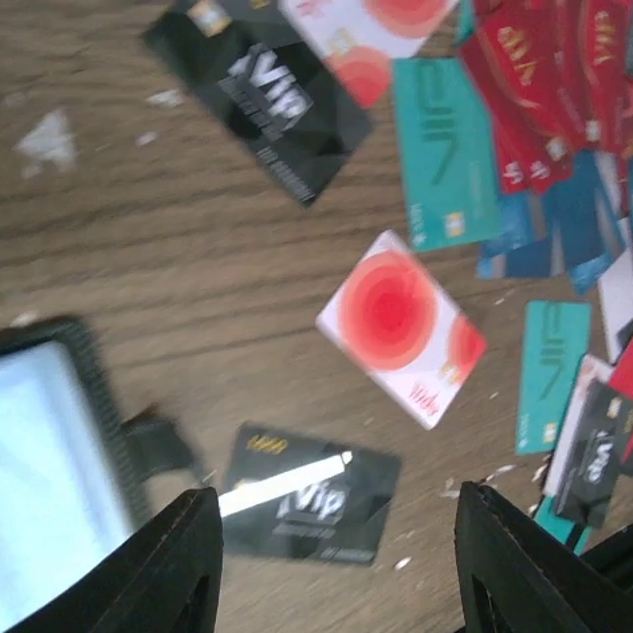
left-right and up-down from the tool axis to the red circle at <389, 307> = right: 23 millimeters, down: 22 millimeters
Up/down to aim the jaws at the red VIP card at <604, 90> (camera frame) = up
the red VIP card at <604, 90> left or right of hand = right
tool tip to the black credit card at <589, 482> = 283 millimeters
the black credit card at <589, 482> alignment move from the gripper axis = right: 156 millimeters, down: 152 millimeters
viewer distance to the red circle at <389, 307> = 241 millimeters
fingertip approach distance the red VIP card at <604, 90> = 259 millimeters
